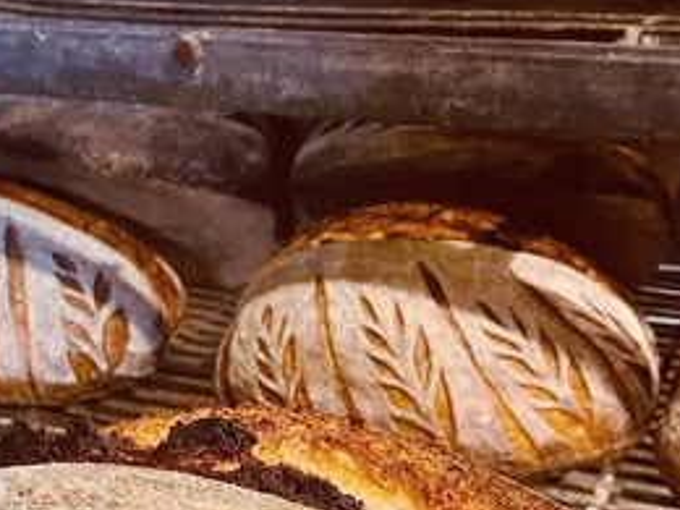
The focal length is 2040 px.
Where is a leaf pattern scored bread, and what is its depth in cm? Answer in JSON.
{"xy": [445, 338], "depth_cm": 91.2}
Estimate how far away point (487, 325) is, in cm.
91.0
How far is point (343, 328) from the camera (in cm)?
93.0
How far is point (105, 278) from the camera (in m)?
1.044
